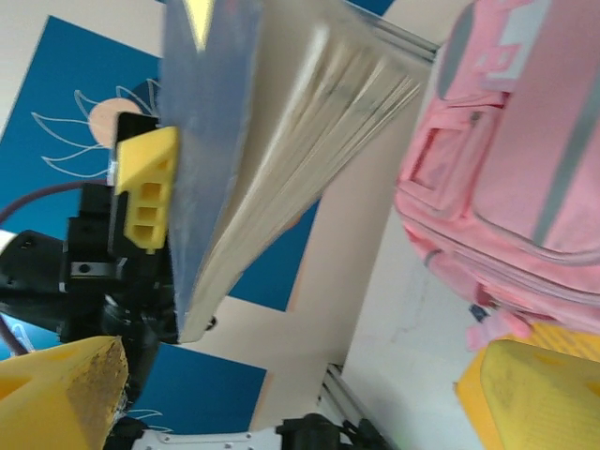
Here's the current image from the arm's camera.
- Which edge of the photo, left or right, is the bag at (499, 183) farther from? Return JSON.
- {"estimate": "left"}
- Pushed sideways the short way to the frame's border, which border does the bag at (499, 183) hit, left or right? Return JSON.
- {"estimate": "right"}
